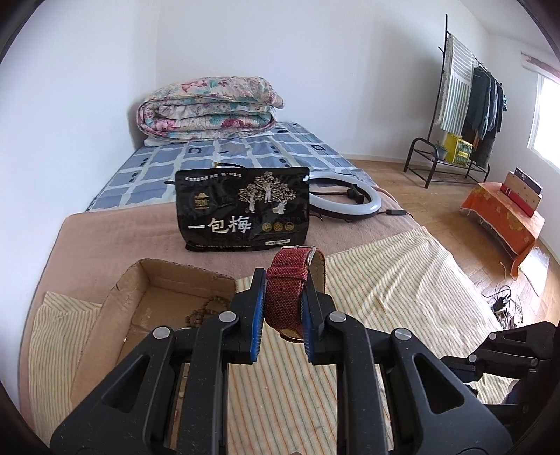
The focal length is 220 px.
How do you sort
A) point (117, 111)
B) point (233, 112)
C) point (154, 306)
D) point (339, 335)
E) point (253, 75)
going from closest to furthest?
point (339, 335)
point (154, 306)
point (117, 111)
point (233, 112)
point (253, 75)

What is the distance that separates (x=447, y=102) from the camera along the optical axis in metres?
1.219

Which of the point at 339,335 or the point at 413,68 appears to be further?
the point at 413,68

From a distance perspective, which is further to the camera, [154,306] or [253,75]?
[253,75]

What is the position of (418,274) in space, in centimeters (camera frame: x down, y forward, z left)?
(10.9, 36.5, -28.1)

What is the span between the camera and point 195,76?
1124 mm

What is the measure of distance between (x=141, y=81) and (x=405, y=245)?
4.627ft

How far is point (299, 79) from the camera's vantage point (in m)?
1.324

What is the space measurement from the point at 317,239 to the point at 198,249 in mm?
240

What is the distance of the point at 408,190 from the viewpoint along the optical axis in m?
1.469

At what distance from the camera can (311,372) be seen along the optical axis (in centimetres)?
22.6

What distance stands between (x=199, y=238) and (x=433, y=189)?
6.405 feet

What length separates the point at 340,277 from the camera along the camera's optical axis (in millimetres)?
359

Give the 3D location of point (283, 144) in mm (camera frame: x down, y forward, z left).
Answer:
(-371, 997, -13)

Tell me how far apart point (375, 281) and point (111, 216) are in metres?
0.619

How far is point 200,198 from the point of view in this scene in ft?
1.145

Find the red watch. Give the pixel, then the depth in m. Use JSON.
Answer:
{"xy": [288, 294], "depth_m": 0.098}

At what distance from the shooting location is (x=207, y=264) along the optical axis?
363mm
